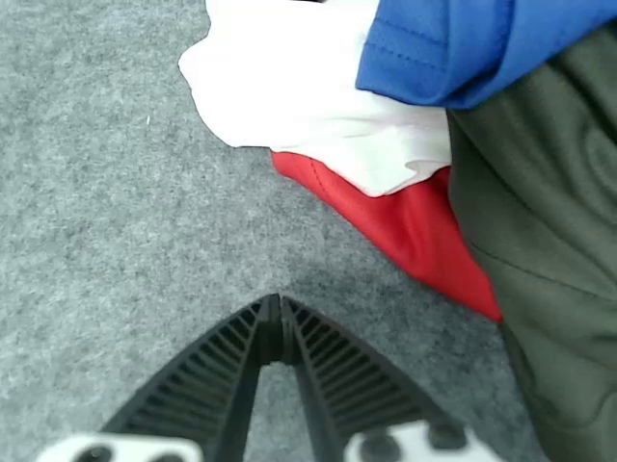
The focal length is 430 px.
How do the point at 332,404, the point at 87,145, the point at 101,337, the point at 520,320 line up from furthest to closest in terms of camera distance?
the point at 87,145
the point at 101,337
the point at 520,320
the point at 332,404

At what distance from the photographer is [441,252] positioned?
14.7 cm

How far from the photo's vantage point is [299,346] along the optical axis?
0.11 metres

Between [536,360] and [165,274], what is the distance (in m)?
0.13

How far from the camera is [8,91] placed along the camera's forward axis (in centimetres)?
18.7

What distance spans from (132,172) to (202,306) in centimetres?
6.2

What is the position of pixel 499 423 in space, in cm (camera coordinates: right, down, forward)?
(6.2, 6.2, 14.1)

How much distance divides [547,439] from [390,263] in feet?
0.24

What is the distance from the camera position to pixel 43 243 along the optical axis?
0.17 metres

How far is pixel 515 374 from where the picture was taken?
0.476 feet

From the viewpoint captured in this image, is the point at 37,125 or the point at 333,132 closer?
the point at 333,132

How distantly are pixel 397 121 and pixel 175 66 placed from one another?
9.9 centimetres

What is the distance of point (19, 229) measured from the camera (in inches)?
6.64

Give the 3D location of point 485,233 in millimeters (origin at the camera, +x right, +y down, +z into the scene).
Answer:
(54, 0, 131)

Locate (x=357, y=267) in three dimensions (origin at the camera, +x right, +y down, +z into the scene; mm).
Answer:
(18, 13, 158)

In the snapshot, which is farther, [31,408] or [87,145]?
[87,145]

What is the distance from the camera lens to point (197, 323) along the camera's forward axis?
15.5 cm

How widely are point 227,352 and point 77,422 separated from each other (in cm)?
8.0

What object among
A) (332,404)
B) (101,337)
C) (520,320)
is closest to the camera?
(332,404)

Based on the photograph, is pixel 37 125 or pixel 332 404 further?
pixel 37 125

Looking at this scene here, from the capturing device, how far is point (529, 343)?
0.13 meters

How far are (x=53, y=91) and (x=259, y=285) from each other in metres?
0.12

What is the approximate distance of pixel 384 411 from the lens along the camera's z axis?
84 mm
